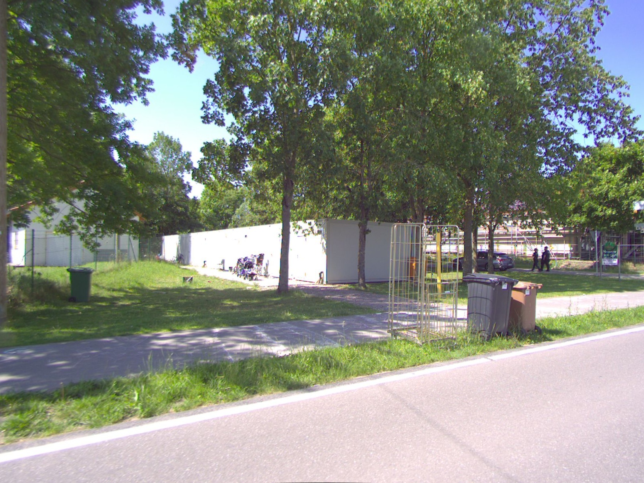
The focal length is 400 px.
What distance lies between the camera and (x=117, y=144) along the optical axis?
13.5 meters

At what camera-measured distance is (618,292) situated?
13.1m

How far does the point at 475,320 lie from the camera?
19.9ft

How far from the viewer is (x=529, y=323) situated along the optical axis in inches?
262

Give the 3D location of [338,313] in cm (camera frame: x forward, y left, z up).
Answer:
(821, -34, -144)

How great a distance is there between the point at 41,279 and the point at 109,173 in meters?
3.85

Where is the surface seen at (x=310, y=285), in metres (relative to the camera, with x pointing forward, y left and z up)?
(15.70, 0.47, -1.66)

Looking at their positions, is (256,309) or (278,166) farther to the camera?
(278,166)

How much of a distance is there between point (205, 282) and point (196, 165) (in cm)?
618

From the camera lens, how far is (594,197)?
29.7 metres

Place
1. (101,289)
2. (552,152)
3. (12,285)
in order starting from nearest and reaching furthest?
(12,285), (101,289), (552,152)

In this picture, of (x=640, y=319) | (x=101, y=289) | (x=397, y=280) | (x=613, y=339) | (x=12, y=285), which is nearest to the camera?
(x=613, y=339)

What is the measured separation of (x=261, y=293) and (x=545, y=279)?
14.0m

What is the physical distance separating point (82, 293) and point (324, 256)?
9610 mm

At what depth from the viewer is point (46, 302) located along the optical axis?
37.4 ft

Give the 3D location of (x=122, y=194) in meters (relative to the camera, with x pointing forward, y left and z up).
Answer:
(11.71, 5.86, 1.33)

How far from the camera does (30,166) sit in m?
9.16

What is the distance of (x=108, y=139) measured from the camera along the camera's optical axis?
539 inches

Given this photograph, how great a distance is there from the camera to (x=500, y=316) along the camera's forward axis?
20.6 feet

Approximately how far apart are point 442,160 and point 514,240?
2912 centimetres

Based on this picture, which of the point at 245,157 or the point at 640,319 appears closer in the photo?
the point at 640,319

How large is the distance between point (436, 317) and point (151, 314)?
6.02 meters

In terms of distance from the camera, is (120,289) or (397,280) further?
(397,280)
